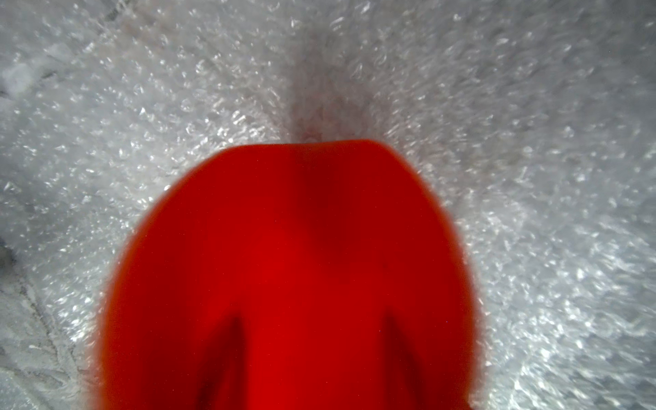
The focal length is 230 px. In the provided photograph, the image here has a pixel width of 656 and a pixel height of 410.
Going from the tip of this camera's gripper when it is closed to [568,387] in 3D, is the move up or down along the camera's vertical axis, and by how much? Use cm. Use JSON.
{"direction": "down", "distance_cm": 4.7}

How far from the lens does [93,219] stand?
151mm

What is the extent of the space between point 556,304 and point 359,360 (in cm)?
10.8

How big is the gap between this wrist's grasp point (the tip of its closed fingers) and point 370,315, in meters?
0.03

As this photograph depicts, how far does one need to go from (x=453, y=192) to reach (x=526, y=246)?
4.4 centimetres

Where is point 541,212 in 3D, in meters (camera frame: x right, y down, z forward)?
(0.103, 0.004, 0.107)

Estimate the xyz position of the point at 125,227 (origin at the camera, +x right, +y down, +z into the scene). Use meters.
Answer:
(-0.126, 0.015, 0.149)

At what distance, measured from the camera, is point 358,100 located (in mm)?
105

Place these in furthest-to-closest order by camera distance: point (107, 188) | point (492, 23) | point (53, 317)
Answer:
point (53, 317)
point (107, 188)
point (492, 23)

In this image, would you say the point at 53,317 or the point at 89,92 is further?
the point at 53,317

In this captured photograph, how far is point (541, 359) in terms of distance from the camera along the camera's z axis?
0.13 metres

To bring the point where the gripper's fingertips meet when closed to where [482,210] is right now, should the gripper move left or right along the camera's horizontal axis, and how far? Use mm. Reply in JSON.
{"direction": "right", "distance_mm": 77}

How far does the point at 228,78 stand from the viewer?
4.39 inches

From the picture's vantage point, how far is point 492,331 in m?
0.13

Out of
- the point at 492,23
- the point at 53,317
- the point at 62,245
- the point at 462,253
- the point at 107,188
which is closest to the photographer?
the point at 492,23

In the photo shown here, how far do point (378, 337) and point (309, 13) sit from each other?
0.13 metres

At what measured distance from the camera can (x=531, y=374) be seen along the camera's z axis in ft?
0.43

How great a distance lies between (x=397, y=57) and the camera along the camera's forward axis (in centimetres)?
9.8

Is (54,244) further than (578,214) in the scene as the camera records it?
Yes

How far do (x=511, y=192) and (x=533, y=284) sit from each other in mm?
49

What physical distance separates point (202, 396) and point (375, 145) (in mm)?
107

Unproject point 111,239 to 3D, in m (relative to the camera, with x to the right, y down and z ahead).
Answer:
(-0.140, 0.023, 0.154)

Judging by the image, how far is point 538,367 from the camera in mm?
129

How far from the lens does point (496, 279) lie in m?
0.12

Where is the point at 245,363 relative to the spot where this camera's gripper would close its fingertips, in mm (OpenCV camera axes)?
(-24, -4, -25)

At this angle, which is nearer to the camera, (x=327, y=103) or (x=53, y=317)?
(x=327, y=103)
